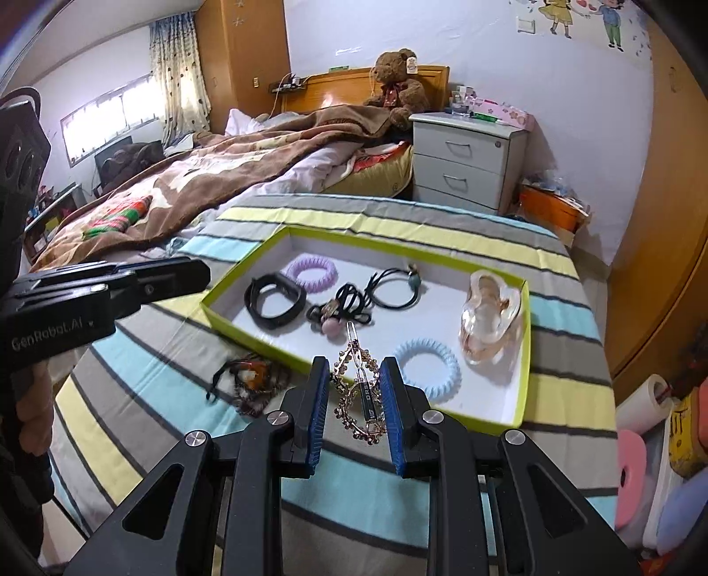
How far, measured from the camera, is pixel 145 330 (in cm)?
25.1

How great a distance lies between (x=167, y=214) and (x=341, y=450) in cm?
77.8

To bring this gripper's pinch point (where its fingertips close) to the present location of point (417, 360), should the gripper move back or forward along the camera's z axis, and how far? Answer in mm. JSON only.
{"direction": "forward", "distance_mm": 79}

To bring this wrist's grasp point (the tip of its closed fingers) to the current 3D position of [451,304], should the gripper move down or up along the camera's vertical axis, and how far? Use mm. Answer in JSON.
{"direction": "up", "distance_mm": 30}

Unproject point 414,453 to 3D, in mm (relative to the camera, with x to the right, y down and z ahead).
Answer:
(18, 45, 67)

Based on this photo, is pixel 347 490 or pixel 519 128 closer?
pixel 347 490

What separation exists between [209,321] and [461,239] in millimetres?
316

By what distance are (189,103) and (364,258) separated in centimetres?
281.4

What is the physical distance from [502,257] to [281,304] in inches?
10.50

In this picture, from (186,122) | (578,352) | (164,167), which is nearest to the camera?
(578,352)

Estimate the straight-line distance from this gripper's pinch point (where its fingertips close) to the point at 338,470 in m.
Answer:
0.081

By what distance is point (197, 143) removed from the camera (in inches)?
74.81

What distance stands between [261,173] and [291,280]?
0.716 metres

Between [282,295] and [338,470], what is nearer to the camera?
[338,470]

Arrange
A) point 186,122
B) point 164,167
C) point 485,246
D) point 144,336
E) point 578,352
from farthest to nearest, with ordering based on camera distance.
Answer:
point 186,122 → point 164,167 → point 485,246 → point 144,336 → point 578,352

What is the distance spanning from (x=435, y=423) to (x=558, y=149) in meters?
1.416

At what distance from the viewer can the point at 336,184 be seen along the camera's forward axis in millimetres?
855

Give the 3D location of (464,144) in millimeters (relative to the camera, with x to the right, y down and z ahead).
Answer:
(407, -552, 812)

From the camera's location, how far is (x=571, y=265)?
28.2cm

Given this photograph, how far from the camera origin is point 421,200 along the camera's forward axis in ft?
3.579

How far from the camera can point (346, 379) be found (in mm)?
126

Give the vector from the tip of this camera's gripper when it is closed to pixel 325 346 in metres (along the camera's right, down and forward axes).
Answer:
(-0.023, 0.004, 0.095)

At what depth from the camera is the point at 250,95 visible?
5.300ft

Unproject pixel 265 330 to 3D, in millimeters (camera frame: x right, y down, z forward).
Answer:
(-79, 30, 241)

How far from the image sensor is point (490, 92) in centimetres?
91.7

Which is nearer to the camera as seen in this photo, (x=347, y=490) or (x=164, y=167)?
(x=347, y=490)

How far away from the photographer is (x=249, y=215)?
430mm
